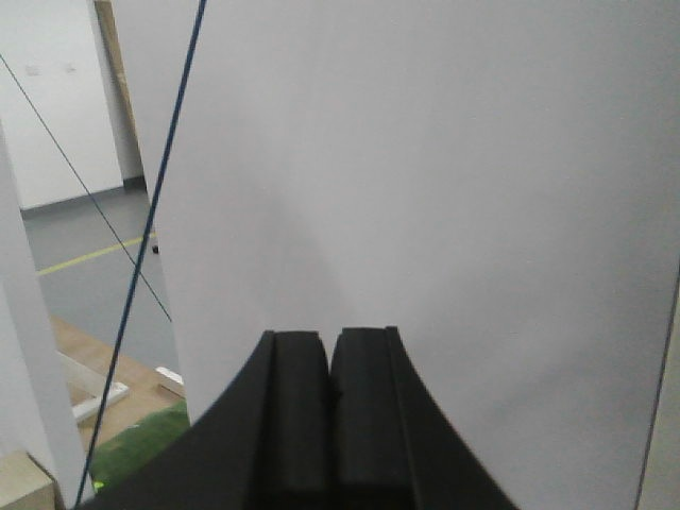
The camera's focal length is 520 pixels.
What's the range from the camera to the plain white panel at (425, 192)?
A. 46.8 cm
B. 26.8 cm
A
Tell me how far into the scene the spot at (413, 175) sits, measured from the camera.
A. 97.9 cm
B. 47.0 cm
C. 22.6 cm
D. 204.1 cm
B
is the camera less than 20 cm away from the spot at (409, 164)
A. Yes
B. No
B
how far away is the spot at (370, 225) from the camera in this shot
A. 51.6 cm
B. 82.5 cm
A
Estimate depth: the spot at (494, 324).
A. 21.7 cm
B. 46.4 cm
B
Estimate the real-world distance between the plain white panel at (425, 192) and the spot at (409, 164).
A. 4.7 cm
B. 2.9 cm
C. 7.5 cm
B
